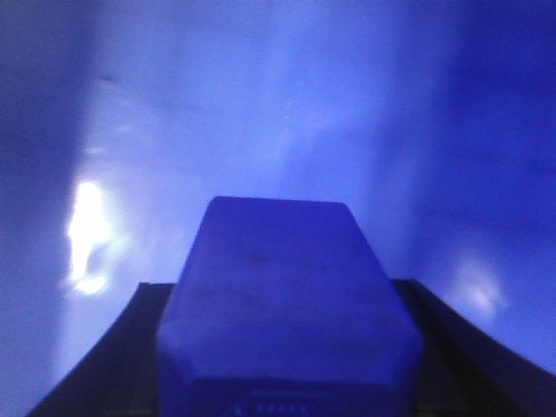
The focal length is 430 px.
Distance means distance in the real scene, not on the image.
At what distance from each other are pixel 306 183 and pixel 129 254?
0.253 feet

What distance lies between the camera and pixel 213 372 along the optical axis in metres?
0.063

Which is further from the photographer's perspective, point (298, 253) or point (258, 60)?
point (258, 60)

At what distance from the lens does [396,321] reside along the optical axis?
0.238 ft

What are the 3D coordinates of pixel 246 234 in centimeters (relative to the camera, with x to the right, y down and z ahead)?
(-0.7, 0.9, 9.8)

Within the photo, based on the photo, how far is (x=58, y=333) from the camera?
17.2 centimetres

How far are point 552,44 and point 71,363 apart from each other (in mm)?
235

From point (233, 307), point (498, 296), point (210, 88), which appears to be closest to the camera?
point (233, 307)

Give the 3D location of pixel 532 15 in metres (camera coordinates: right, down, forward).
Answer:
(0.104, -0.073, 0.176)

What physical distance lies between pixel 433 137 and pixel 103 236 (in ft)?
0.460

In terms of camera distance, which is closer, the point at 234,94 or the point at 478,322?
the point at 234,94

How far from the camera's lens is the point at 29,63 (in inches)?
6.35

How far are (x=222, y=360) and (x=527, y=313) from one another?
17.4 centimetres

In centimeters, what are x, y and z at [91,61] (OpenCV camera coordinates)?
(-7.0, -5.0, 16.3)

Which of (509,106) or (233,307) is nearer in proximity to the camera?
(233,307)

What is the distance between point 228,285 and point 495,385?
0.048 m

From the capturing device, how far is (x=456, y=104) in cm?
17.8

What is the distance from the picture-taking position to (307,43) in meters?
0.169

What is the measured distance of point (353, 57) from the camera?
0.562ft

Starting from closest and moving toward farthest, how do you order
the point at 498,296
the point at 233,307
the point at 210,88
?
the point at 233,307 → the point at 210,88 → the point at 498,296

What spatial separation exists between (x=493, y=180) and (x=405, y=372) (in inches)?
5.54

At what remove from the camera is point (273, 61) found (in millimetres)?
168

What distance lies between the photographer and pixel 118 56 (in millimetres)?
163
